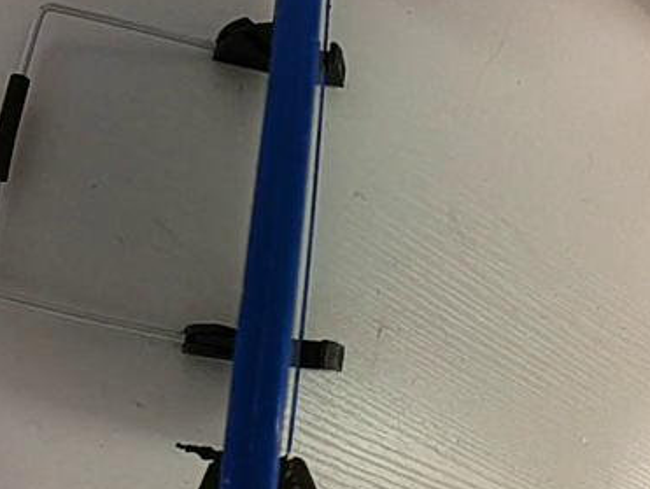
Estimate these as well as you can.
Looking at this photo, what's the depth of point (340, 465) (millimeters)? A rough figure will do. Leave out the unit.
Answer: 279
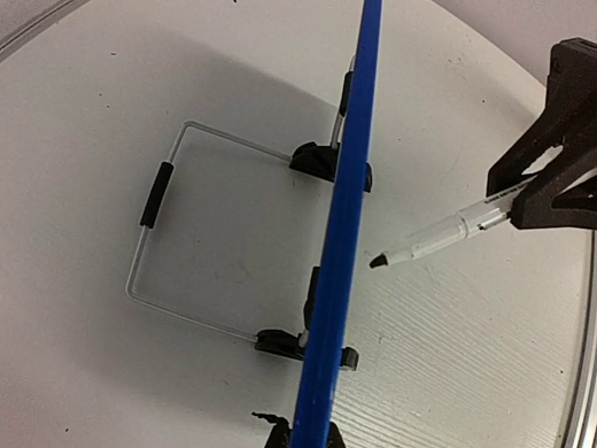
Looking at this photo, what's the depth of point (149, 113) (millimeters)? A rough figure will do. Leave out the unit.
Answer: 325
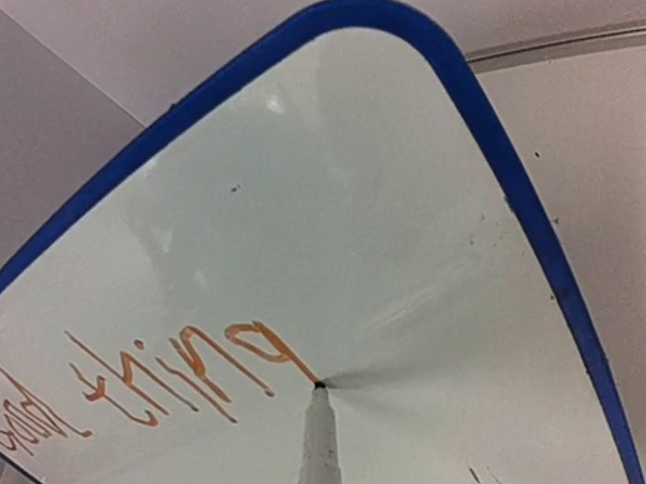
Looking at this photo, what's the depth of point (461, 208) (millimeters)? A rough figure will do. Leave out the unit.
Answer: 100
